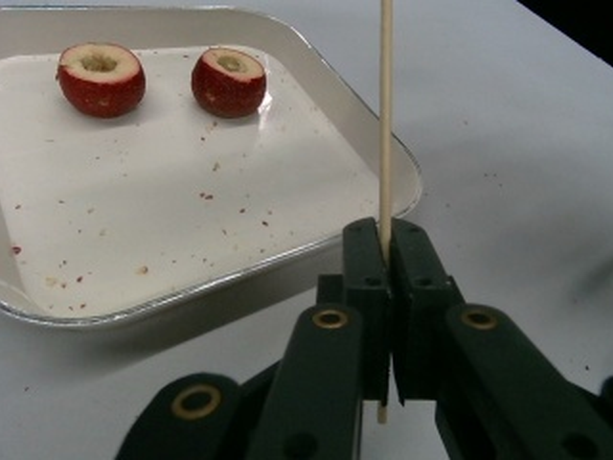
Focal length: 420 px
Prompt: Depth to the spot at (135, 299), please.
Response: ~126 mm

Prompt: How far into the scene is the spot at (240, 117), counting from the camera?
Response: ~189 mm

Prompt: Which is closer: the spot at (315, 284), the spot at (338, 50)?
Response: the spot at (315, 284)

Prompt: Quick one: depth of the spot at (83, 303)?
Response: ~123 mm

